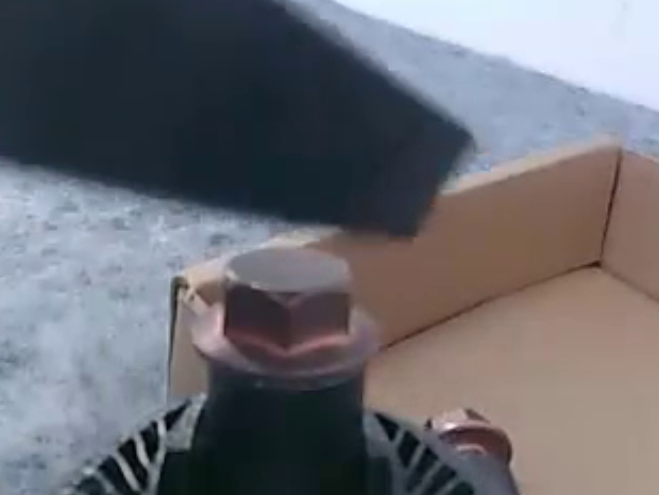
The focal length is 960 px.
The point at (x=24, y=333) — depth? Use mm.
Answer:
approximately 246 mm
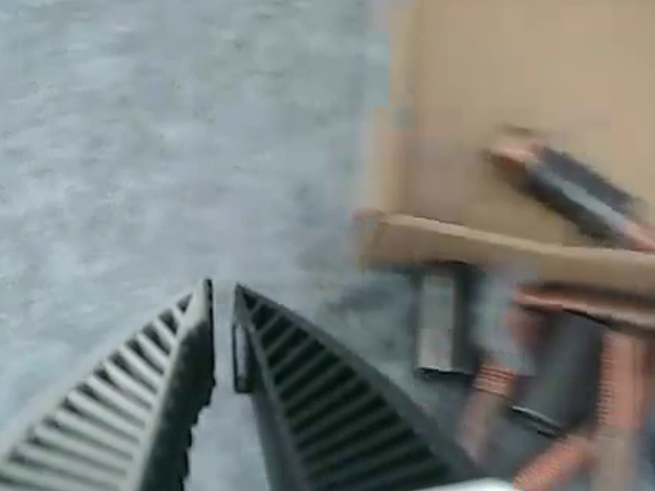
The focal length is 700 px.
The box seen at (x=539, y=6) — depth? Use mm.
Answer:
approximately 279 mm
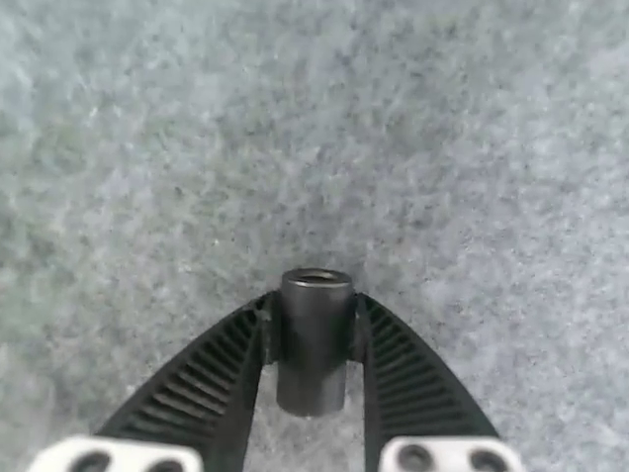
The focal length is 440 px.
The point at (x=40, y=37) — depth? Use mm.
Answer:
approximately 103 mm
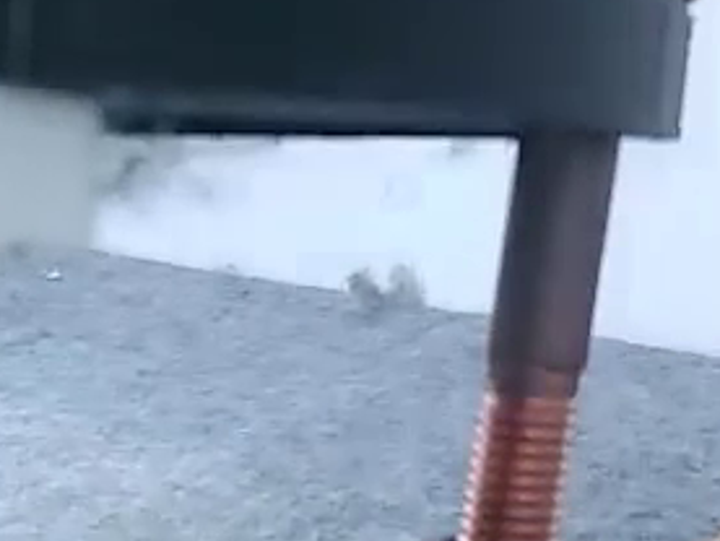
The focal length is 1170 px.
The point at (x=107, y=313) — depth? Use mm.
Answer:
approximately 611 mm
